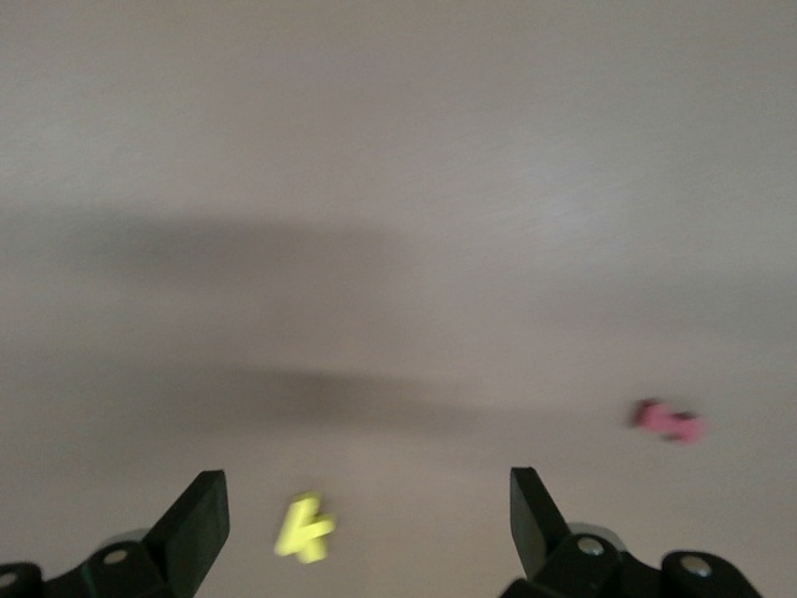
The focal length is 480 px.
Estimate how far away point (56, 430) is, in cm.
25.1
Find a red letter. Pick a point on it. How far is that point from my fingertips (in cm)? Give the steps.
Where the fingertips would meet: at (369, 476), depth ≈ 16.4 cm
Red letter: at (666, 420), depth ≈ 26.3 cm
Forward = object depth − fingertip depth = 26.3 − 16.4 = 9.9 cm
Right of the fingertips ≈ 15.7 cm
Down from the fingertips ≈ 0.6 cm
Total distance = √(forward² + right² + down²) = √(9.9² + 15.7² + 0.6²) = 18.6 cm
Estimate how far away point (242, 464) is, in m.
0.259
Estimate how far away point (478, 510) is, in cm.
26.9
